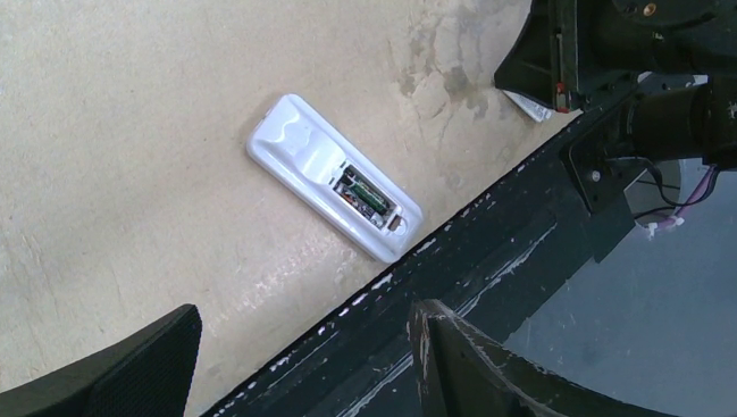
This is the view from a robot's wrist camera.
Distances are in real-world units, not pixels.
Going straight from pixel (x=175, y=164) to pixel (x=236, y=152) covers 3.8 cm.
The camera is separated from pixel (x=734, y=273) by 57.5 cm.
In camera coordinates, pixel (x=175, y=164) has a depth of 28.4 cm.
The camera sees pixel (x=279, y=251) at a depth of 31.7 cm.
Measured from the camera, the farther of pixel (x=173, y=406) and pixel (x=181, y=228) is pixel (x=181, y=228).
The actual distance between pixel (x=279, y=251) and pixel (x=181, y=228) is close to 6.5 cm.
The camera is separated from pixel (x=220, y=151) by 29.8 cm.
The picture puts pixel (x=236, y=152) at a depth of 30.3 cm.
